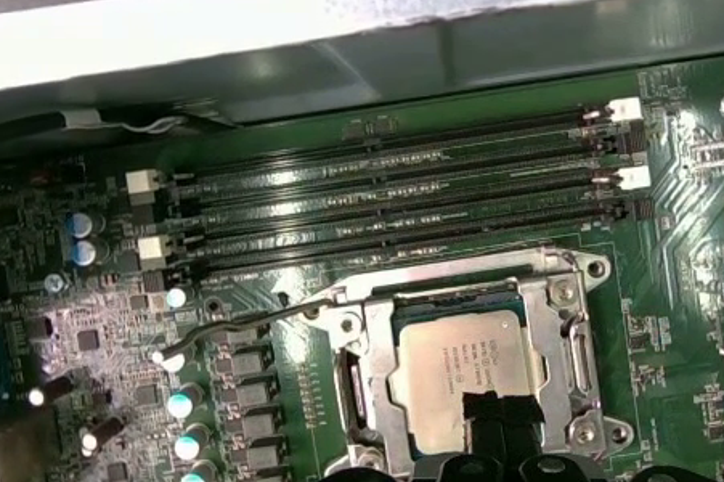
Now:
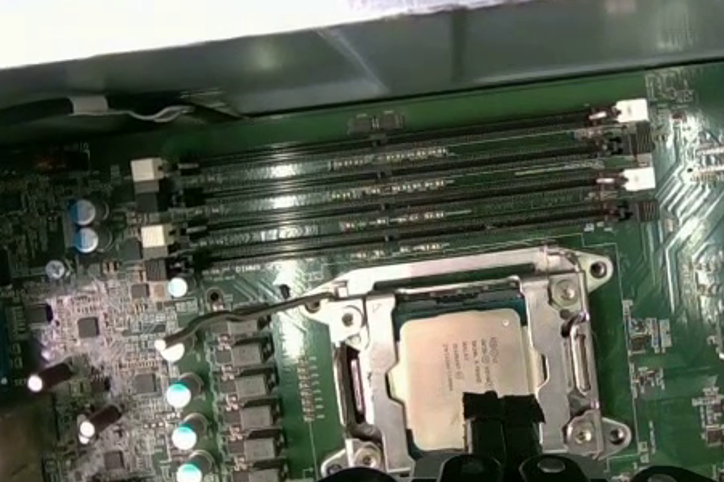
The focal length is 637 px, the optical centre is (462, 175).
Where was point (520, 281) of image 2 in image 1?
[518, 283]
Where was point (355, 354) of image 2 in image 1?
[355, 359]
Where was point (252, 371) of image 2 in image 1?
[253, 380]
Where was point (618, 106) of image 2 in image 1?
[612, 106]
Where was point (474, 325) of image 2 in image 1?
[473, 327]
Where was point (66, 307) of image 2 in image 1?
[66, 320]
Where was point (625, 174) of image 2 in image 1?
[620, 173]
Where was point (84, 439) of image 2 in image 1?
[87, 452]
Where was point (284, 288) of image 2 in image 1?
[283, 296]
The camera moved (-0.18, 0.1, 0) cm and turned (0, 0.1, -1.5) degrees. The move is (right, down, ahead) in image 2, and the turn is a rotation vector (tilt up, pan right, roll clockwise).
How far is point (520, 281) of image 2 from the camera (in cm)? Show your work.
In image 1: (518, 283)
Lens distortion: small
Corrected for the turn = (518, 283) rotated by (0, -0.1, 1.5) degrees = (514, 284)
Parallax in x = 514 - 520 = -6 px, too small to triangulate
Depth by eye ~ 20.4 cm
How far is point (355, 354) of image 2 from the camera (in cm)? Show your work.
In image 1: (355, 359)
Lens distortion: small
Corrected for the turn = (355, 359) rotated by (0, -0.1, 1.5) degrees = (349, 356)
Parallax in x = 349 - 355 = -6 px, too small to triangulate
Depth by eye ~ 20.5 cm
